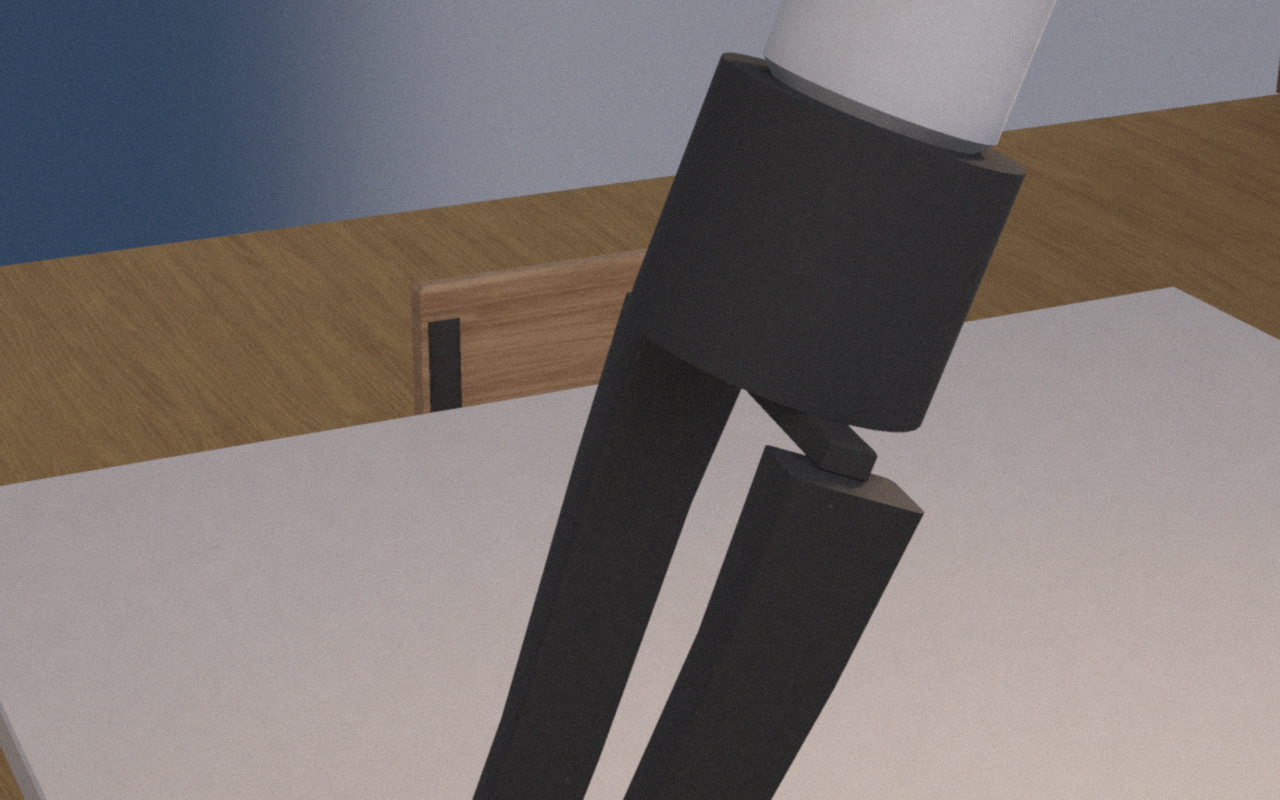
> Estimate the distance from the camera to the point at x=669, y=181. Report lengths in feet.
17.0 feet
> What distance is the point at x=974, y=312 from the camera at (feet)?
14.6 feet
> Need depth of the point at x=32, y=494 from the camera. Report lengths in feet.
5.0 feet
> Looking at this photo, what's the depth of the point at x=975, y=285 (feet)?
1.5 feet
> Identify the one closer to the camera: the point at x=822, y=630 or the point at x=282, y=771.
The point at x=822, y=630
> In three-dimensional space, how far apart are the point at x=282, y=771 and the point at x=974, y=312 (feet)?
10.9 feet
